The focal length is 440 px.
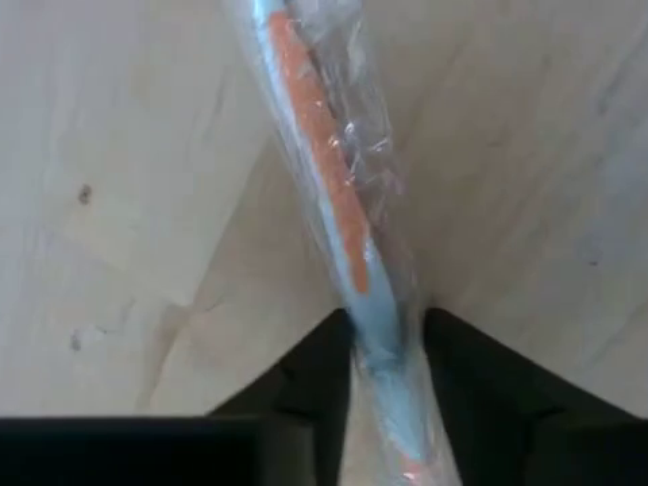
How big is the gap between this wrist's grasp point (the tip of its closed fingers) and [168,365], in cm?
6.0

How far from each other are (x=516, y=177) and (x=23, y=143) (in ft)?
0.36

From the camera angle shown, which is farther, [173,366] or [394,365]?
[173,366]

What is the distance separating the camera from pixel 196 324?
0.367ft

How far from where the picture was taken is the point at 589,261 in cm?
8.5

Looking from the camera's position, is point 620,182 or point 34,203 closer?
point 620,182

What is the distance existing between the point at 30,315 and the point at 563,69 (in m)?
0.14

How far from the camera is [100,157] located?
0.10 meters

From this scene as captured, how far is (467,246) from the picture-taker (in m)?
0.09

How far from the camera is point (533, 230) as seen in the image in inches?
3.37

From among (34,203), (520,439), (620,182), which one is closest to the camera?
(520,439)

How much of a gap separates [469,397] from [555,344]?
30mm

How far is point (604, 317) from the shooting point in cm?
8.8

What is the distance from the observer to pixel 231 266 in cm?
10.1

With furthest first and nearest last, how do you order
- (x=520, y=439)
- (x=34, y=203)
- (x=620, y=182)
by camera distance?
1. (x=34, y=203)
2. (x=620, y=182)
3. (x=520, y=439)

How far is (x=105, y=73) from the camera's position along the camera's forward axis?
95mm

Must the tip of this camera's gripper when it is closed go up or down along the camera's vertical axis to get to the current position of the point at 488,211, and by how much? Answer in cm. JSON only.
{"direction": "up", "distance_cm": 2.7}

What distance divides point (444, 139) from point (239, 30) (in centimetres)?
4.4

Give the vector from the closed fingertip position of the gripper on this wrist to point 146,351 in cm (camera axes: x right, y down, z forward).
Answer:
(-6.3, 0.9, 1.0)

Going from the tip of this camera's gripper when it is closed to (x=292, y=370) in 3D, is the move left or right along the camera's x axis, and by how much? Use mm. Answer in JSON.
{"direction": "left", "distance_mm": 21}

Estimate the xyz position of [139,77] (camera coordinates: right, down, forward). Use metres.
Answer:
(-0.038, -0.034, 0.092)

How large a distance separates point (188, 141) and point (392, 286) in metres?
0.05

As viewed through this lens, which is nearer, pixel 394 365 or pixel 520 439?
pixel 520 439

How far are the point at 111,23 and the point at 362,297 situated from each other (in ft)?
0.25

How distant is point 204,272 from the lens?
104 millimetres

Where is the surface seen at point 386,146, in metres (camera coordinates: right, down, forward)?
(0.012, -0.019, 0.084)

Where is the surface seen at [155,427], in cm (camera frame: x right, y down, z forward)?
(-1.4, 1.5, 3.6)
